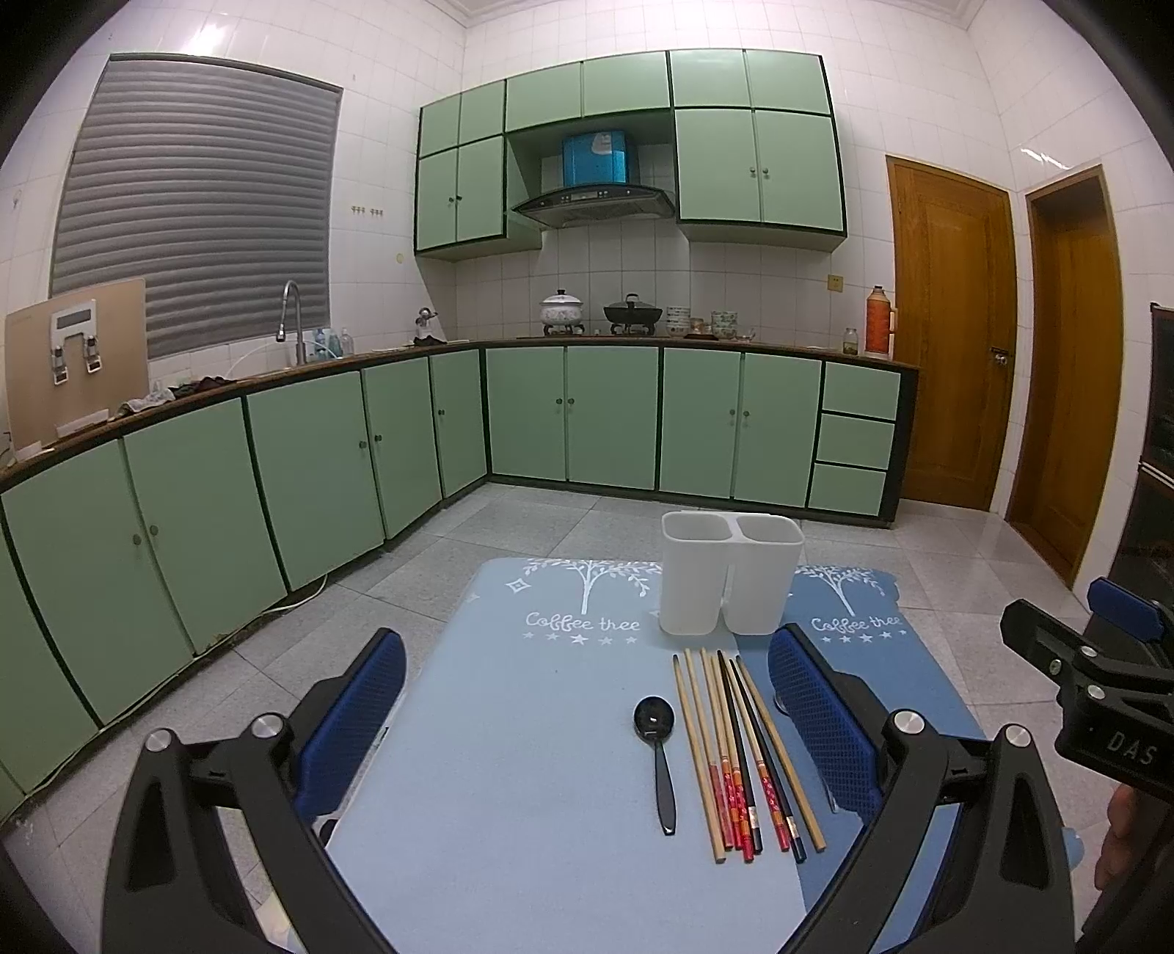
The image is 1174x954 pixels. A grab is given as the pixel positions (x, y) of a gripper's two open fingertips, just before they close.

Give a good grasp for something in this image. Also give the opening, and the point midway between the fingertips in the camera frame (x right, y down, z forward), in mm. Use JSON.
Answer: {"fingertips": [[621, 719], [684, 723]], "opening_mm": 56, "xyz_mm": [58, 198, 363]}

